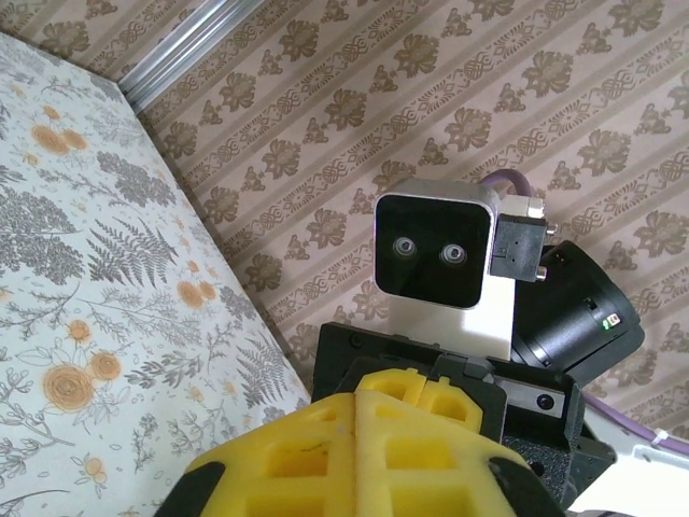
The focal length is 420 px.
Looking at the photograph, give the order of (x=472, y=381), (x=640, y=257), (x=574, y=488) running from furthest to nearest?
(x=640, y=257)
(x=574, y=488)
(x=472, y=381)

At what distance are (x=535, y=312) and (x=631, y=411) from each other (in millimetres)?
556

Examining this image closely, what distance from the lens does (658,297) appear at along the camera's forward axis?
1.979ft

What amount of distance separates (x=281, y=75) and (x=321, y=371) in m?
0.639

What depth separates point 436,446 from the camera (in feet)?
0.231

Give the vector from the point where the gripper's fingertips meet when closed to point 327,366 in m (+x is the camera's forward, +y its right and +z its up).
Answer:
(0.078, -0.010, -0.010)

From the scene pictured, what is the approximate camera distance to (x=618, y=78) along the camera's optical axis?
1.945 feet

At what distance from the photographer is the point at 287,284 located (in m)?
0.717

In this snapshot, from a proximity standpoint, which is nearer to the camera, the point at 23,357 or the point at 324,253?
the point at 23,357

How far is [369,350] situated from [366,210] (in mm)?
526

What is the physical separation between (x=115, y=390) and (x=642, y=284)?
682mm

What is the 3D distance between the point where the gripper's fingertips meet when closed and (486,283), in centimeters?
7.9

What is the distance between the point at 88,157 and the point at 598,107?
69.9 centimetres

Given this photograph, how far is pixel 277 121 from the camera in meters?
0.704

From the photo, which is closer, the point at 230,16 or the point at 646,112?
the point at 646,112

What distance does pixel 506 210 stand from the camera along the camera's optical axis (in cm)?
14.3

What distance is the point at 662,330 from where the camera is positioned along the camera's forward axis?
1.984ft

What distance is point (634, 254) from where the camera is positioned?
605 mm

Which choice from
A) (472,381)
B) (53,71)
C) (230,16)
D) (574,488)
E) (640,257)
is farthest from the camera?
(230,16)

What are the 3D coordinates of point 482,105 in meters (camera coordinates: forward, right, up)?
(0.632, 0.204, 0.233)

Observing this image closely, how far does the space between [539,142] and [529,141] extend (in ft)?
0.050

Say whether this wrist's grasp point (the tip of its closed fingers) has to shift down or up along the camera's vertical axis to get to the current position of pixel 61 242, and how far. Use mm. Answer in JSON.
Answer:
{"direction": "up", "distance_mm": 50}

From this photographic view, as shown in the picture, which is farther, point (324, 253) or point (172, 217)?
point (324, 253)

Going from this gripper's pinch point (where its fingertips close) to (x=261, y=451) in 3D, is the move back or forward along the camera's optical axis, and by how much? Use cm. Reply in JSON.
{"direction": "back", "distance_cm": 2.6}

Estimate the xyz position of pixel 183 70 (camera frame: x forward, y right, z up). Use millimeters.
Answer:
(732, -290, 332)

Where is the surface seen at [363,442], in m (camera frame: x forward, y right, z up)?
(0.068, 0.002, -0.030)

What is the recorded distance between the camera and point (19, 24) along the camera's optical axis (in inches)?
21.33
